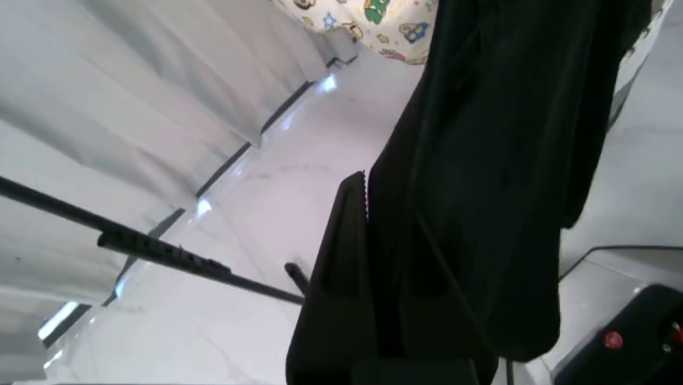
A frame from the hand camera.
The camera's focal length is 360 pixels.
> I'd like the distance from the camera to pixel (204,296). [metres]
1.357 m
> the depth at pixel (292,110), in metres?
1.583 m
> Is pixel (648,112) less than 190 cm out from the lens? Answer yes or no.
Yes
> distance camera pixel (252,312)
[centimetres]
124.4 cm
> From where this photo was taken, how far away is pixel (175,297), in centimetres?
140.7 cm
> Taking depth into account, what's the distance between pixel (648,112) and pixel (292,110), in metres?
1.235 m
